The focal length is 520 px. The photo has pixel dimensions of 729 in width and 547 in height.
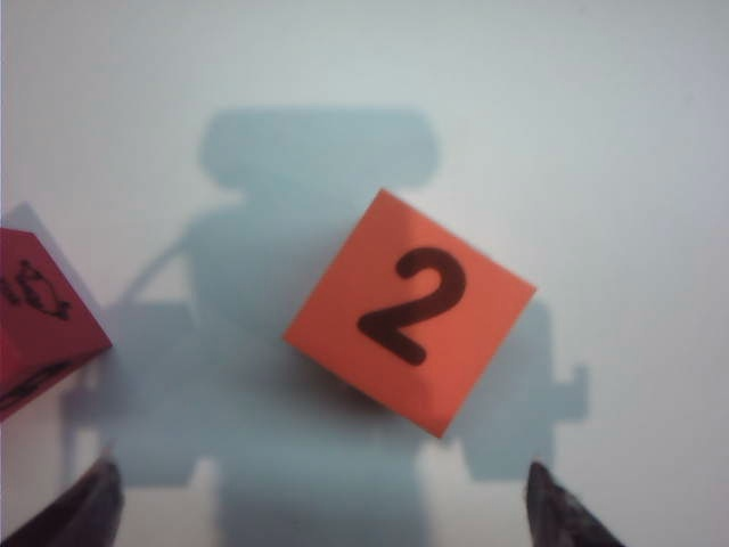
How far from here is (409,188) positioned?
19.1 centimetres

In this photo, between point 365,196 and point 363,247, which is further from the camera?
point 365,196

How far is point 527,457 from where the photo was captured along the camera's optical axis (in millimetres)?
189

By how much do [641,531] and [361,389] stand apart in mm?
131

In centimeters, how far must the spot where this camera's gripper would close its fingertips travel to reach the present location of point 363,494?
10.1

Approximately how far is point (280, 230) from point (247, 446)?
78 millimetres

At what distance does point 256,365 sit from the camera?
188 millimetres

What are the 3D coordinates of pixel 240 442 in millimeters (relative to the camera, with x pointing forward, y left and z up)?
(187, 47, -61)

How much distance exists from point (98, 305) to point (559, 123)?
0.595 ft

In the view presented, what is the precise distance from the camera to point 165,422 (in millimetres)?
186

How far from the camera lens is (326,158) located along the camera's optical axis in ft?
0.627

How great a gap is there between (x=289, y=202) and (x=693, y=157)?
0.152m

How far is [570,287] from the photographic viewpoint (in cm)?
19.2

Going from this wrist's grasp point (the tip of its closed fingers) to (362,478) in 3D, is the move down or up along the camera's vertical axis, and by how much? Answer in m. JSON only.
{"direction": "down", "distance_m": 0.037}

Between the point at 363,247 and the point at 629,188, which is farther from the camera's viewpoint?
the point at 629,188

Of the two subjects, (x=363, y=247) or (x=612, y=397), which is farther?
(x=612, y=397)

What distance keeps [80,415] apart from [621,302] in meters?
0.200

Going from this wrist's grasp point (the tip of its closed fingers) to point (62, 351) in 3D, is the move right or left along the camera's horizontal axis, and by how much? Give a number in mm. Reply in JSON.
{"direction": "left", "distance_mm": 84}

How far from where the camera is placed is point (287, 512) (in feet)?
0.611

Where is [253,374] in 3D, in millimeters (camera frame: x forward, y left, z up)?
(187, 43, -37)

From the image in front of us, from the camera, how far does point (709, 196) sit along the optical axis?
0.195 meters

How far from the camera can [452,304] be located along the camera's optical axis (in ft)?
0.455

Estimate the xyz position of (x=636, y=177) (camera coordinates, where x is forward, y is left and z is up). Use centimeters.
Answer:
(19.4, -9.9, 3.5)

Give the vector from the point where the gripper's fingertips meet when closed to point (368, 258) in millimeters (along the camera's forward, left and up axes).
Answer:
(43, -8, 41)
